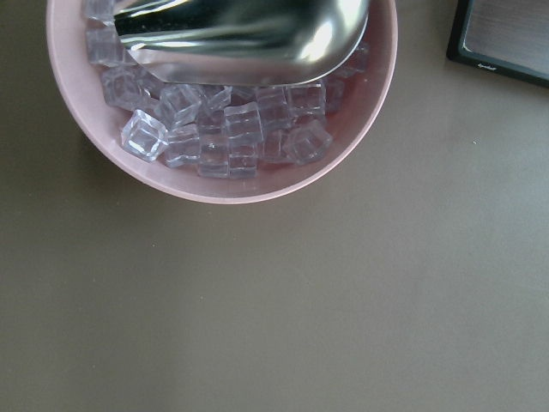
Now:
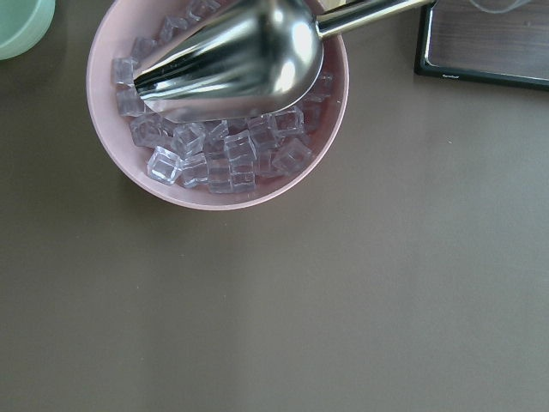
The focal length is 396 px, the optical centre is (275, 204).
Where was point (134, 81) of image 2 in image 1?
[114, 18]
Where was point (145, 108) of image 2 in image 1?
[124, 57]
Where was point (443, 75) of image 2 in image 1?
[479, 65]
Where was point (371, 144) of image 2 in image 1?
[388, 135]
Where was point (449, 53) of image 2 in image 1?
[488, 40]
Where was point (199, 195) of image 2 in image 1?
[185, 178]
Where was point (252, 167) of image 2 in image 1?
[255, 149]
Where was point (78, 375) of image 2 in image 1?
[12, 380]
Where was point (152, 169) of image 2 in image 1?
[128, 139]
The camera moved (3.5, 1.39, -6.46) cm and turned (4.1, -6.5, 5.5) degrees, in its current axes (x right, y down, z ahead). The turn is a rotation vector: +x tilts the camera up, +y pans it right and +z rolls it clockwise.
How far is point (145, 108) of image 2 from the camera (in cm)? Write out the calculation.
Same point in image 1: (124, 57)
Lens distortion: small
Corrected for the turn = (124, 57) rotated by (-4.1, 6.5, -5.5) degrees = (165, 105)
Parallax in x = 165 - 145 = 20 px
Pixels from centre = 165 - 275 = -110 px
Depth = (focal length × move right - pixels from centre × move ahead) / parallax = (396 × 3.5 - (-110) × (-6.46)) / 20 = (1386 - 710.6) / 20 = 675.4 / 20 = 33.8 cm
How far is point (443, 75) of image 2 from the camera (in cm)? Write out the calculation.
Same point in image 1: (479, 65)
Lens distortion: small
Corrected for the turn = (479, 65) rotated by (-4.1, 6.5, -5.5) degrees = (520, 66)
Parallax in x = 520 - 443 = 77 px
Pixels from centre = 520 - 275 = 245 px
Depth = (focal length × move right - pixels from centre × move ahead) / parallax = (396 × 3.5 - 245 × (-6.46)) / 77 = (1386 - (-1582.7)) / 77 = 2968.7 / 77 = 38.6 cm
